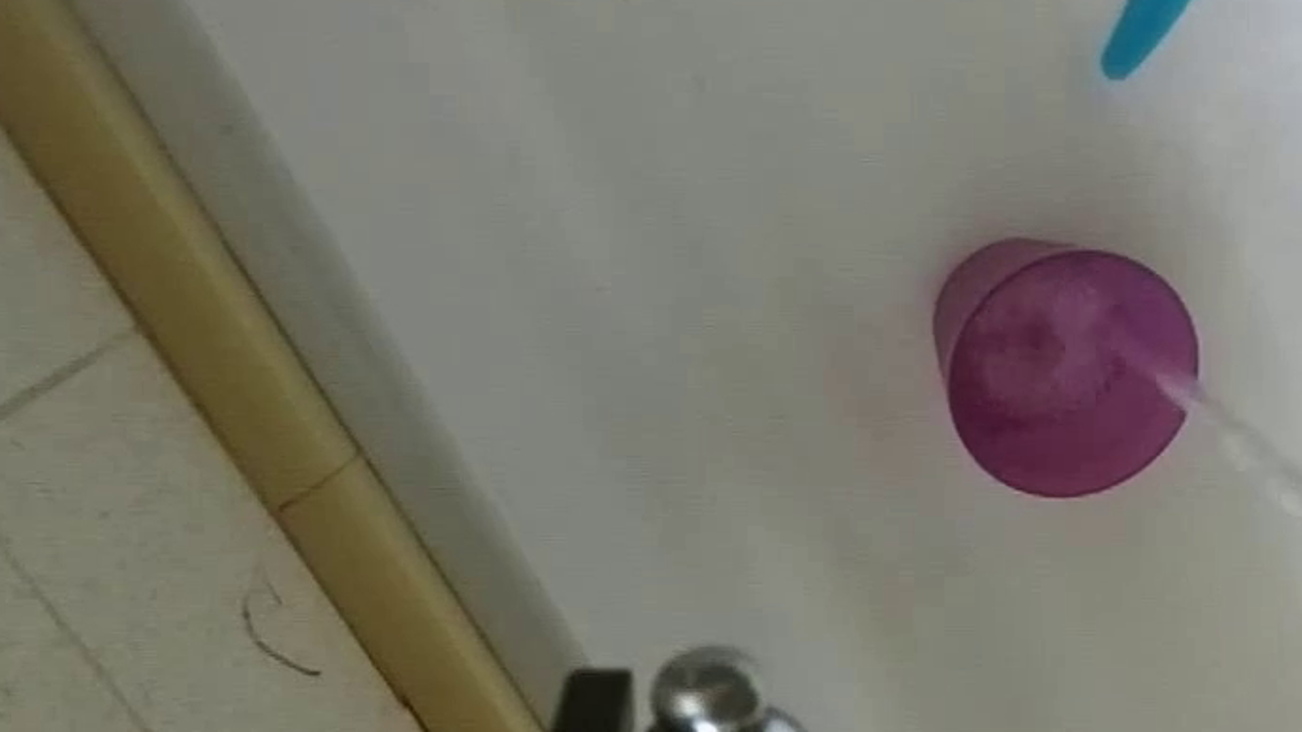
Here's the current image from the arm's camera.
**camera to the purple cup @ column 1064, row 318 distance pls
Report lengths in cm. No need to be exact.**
Depth: 41 cm.

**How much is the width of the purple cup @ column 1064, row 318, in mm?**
My estimate is 78 mm.

